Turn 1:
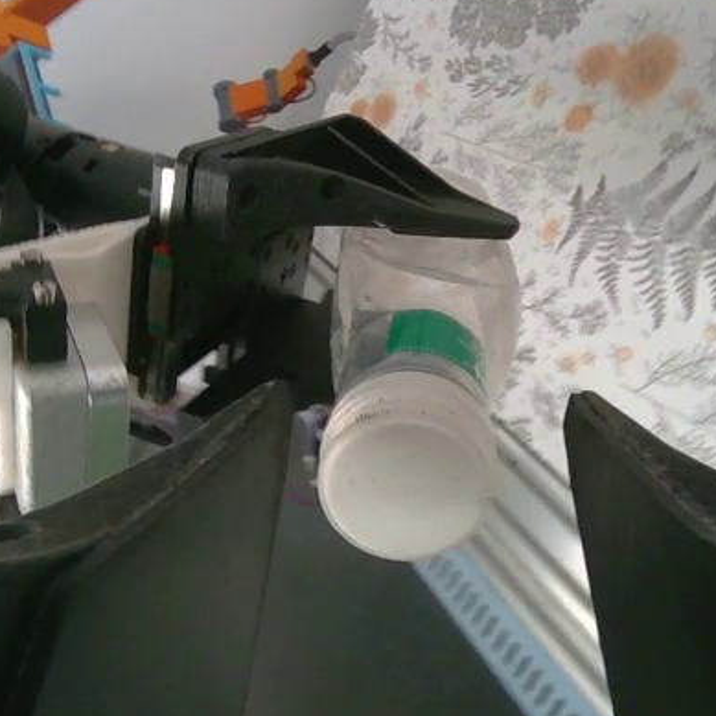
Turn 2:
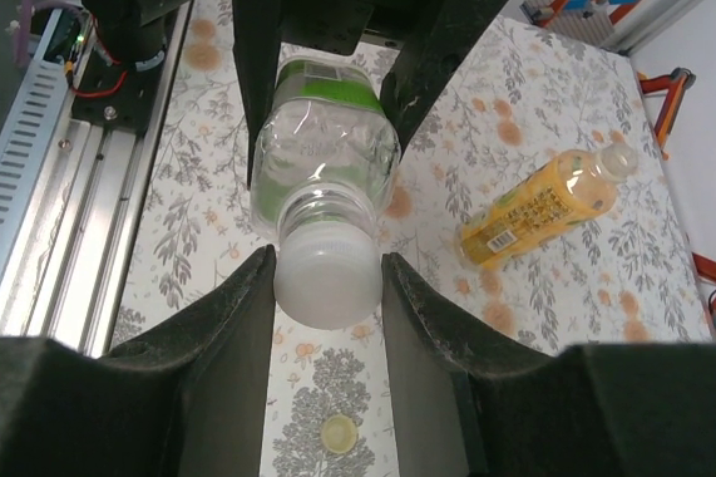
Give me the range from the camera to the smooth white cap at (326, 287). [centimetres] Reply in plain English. Measured from the camera, the smooth white cap at (326, 287) is 13.9 cm away.
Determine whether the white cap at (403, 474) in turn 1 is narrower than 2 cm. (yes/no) No.
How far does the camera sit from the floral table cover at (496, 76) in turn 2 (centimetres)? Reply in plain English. The camera's distance to the floral table cover at (496, 76) in turn 2 comes out to 70.6 cm.
